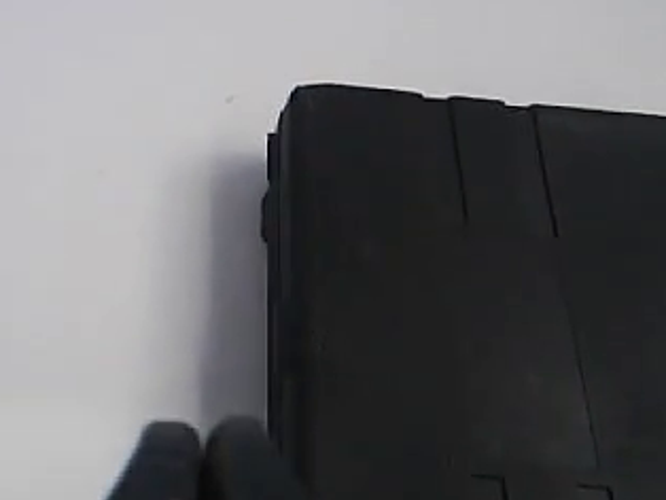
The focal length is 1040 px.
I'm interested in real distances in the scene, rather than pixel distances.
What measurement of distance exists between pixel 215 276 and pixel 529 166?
14.4 centimetres

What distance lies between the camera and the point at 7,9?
538 millimetres

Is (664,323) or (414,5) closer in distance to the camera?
(664,323)

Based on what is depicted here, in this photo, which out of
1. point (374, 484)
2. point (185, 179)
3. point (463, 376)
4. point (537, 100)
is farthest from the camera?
point (537, 100)

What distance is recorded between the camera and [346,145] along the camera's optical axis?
1.484 feet

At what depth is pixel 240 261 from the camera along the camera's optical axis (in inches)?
18.67

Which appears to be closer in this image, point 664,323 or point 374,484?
point 374,484

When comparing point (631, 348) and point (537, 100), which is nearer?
point (631, 348)

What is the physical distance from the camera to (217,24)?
561mm

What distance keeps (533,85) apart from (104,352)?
0.278 metres

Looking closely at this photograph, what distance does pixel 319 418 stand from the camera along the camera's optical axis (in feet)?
1.236

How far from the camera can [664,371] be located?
1.366ft

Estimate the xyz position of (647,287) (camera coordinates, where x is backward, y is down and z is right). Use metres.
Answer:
(-0.438, 0.015, 0.124)

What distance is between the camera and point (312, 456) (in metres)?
0.368

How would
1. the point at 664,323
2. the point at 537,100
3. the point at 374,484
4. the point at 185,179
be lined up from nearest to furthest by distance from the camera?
the point at 374,484 < the point at 664,323 < the point at 185,179 < the point at 537,100

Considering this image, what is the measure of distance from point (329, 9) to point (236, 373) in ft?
0.776

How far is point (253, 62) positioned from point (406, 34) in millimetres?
89

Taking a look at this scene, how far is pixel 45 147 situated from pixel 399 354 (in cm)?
20.7

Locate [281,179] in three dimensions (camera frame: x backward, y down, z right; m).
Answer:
(-0.452, -0.031, -0.022)

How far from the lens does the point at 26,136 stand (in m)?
0.492

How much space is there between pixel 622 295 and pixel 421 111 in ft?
0.380

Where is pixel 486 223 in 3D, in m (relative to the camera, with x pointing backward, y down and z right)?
(-0.442, -0.011, 0.062)

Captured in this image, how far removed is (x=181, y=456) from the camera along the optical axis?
0.103 metres
